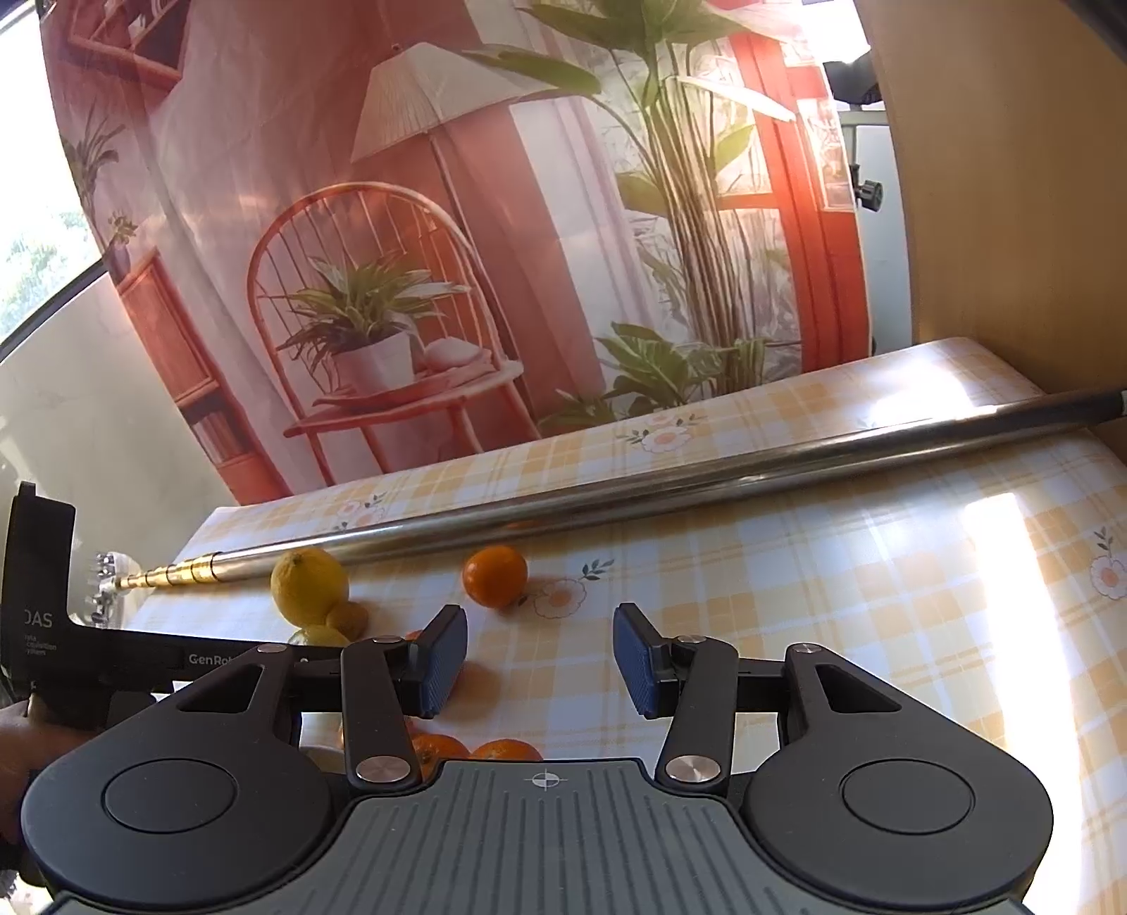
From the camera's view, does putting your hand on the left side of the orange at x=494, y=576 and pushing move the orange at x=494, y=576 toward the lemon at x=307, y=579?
no
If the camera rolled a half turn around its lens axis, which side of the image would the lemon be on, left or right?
right
